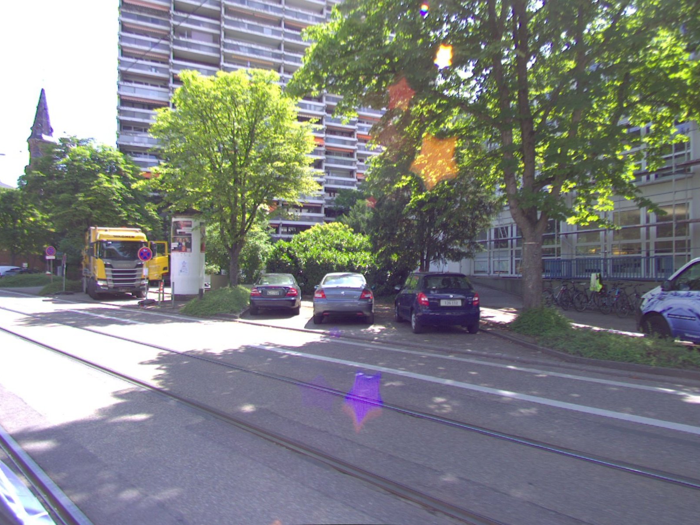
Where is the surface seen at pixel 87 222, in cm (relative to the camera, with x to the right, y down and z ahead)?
(-1936, -288, 3220)

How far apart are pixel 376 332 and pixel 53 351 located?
7114 millimetres

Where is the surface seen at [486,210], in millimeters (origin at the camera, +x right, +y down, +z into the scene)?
(5180, -1913, 16512)

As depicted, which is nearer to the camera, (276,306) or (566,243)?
(276,306)

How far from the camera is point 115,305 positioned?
2134 centimetres

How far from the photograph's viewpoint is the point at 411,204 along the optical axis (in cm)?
1675

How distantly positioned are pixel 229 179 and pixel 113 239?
8894 millimetres

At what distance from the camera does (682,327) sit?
8515mm

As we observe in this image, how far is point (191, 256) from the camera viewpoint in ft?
67.4

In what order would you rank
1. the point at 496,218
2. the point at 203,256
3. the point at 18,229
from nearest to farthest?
the point at 496,218, the point at 203,256, the point at 18,229

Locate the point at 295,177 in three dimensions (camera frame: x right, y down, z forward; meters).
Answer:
(-2.47, -3.75, 19.76)

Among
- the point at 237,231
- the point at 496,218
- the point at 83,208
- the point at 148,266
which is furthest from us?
the point at 83,208

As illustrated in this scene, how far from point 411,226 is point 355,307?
6043mm

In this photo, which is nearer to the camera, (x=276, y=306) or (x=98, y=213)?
(x=276, y=306)

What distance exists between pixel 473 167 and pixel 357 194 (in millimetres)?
38120

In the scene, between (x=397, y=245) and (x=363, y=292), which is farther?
(x=397, y=245)

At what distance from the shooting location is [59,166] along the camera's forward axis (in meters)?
29.0

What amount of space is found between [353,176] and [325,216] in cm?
672

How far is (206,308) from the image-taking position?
49.6 feet

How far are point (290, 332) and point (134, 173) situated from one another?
26038 millimetres

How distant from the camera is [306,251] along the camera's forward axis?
77.5 ft

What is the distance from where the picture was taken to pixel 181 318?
15.7 metres

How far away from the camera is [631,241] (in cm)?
2193
